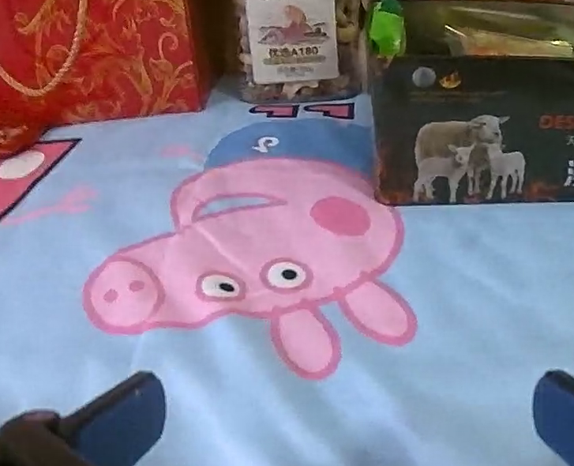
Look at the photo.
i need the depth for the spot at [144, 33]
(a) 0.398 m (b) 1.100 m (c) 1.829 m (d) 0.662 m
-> a
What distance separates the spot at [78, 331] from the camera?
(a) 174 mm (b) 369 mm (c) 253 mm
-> c
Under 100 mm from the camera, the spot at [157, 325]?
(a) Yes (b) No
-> b
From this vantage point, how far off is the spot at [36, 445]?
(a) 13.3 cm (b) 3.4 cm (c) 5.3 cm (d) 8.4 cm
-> d
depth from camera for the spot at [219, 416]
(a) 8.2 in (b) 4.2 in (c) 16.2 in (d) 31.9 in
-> a
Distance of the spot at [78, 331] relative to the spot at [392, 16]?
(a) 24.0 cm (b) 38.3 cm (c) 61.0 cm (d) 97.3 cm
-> a
